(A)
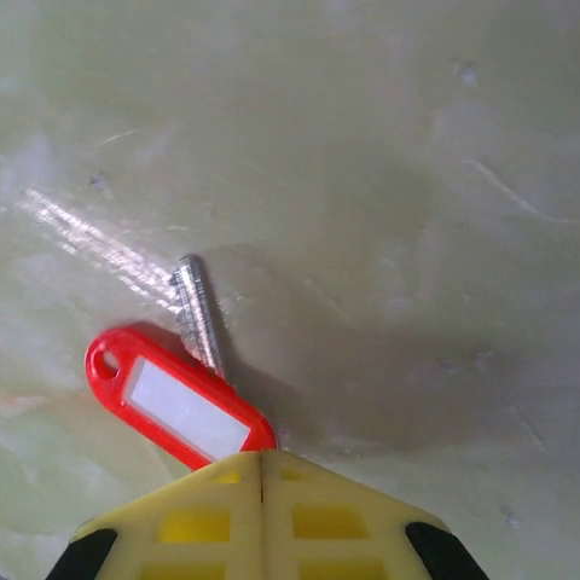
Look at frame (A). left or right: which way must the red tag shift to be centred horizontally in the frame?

Right

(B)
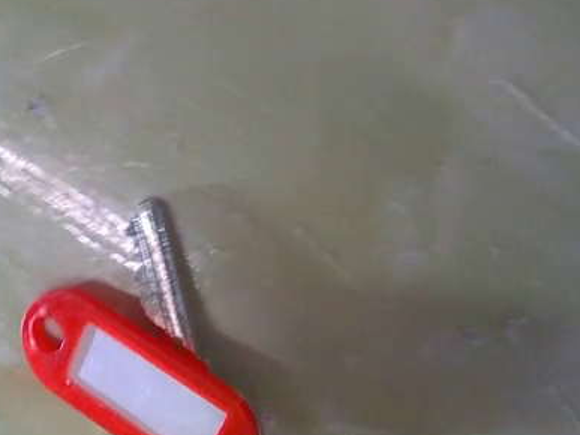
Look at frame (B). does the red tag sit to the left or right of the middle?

Left

